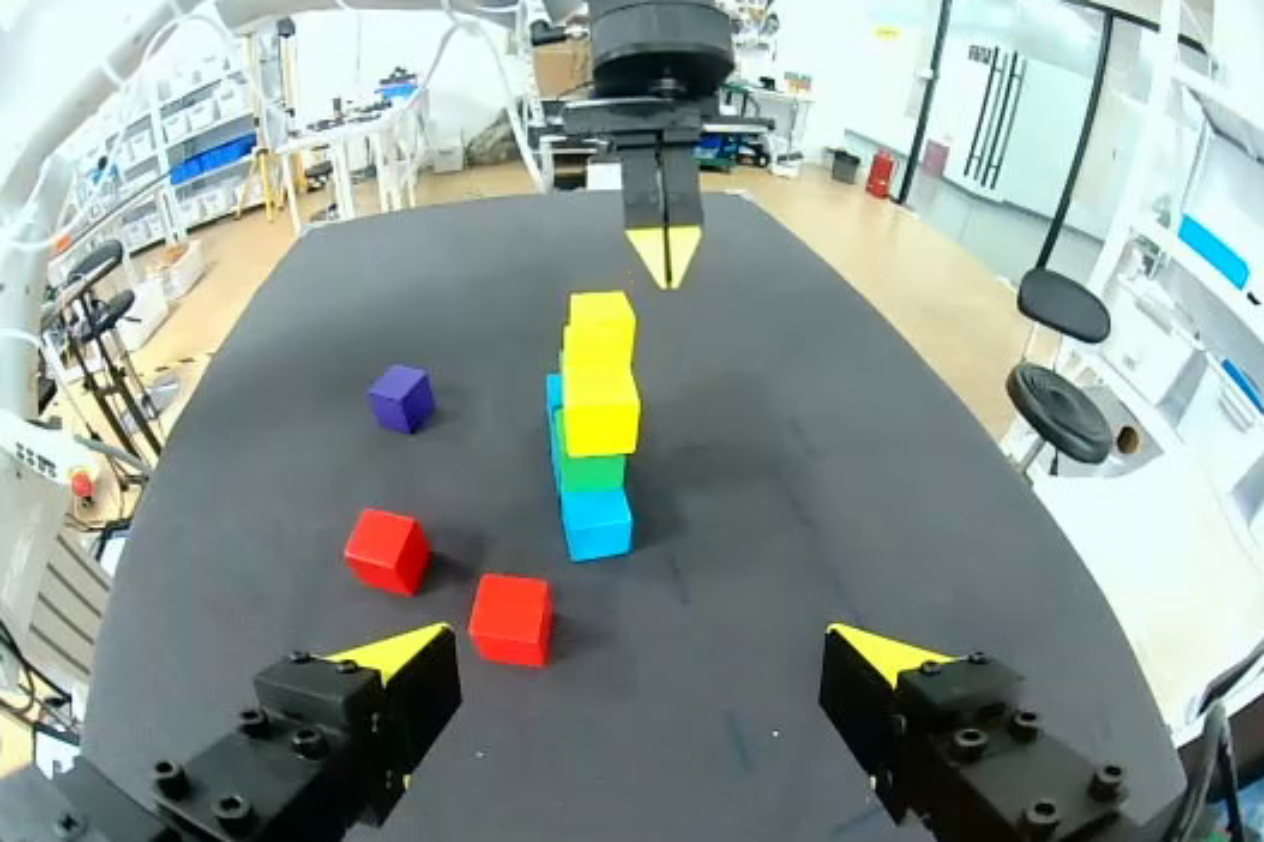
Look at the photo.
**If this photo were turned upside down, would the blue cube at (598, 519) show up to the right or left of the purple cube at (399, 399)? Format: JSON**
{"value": "left"}

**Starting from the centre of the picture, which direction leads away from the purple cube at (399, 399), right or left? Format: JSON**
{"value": "right"}

